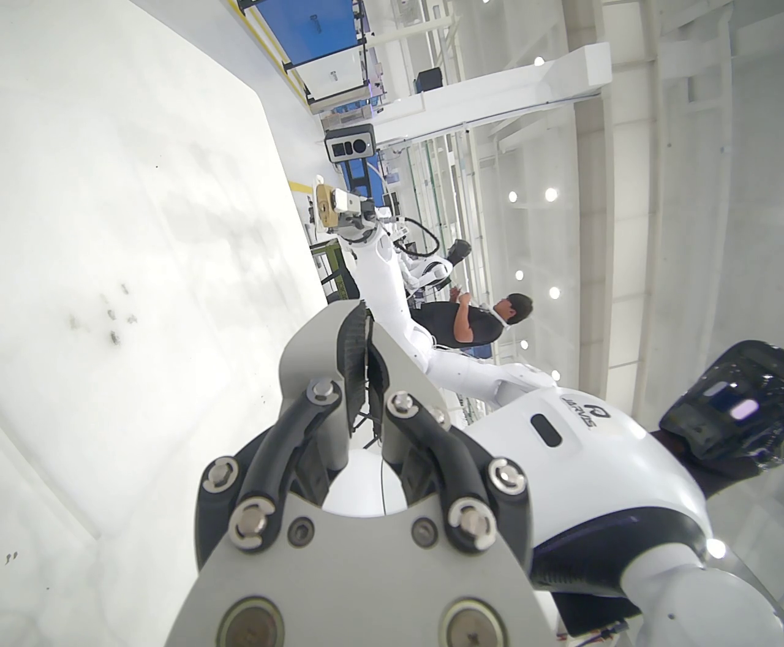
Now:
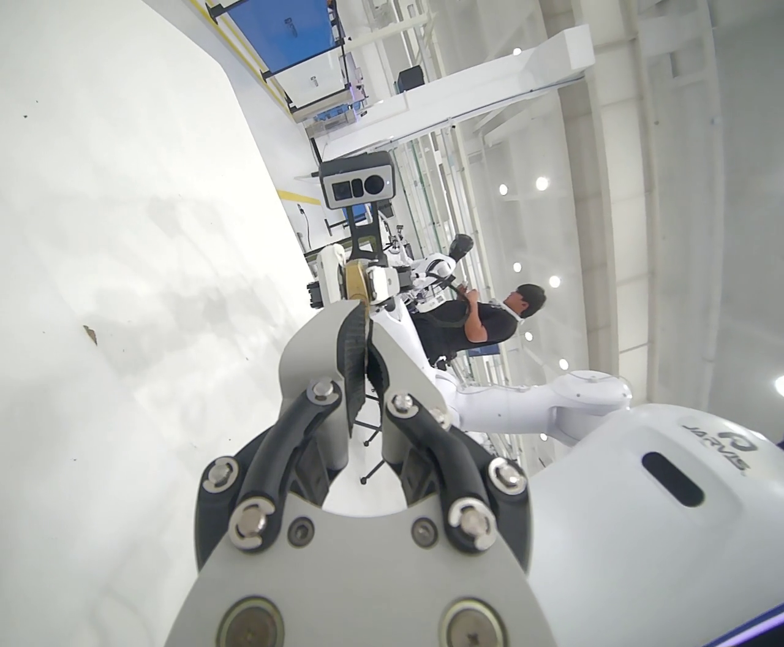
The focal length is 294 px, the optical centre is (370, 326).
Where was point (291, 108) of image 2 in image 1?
[309, 100]
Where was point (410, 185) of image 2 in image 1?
[421, 184]
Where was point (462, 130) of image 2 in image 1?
[476, 135]
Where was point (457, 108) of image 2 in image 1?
[472, 113]
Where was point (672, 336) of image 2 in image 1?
[660, 354]
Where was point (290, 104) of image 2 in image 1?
[308, 95]
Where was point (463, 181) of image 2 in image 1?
[474, 185]
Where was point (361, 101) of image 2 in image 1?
[379, 96]
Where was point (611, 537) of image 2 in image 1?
hidden
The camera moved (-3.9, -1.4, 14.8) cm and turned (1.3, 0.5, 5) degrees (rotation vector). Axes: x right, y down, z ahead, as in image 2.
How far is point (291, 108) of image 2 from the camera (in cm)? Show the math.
Match in image 1: (309, 100)
Lens distortion: too large to triangulate
Estimated depth: about 435.4 cm
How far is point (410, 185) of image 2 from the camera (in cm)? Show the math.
Match in image 1: (421, 184)
Lens distortion: small
Without the rotation = (421, 184) rotated by (-1.3, -0.5, -5) degrees = (406, 189)
Shift in x = 406 - 410 = -4 px, too small to triangulate
Estimated depth: about 551.6 cm
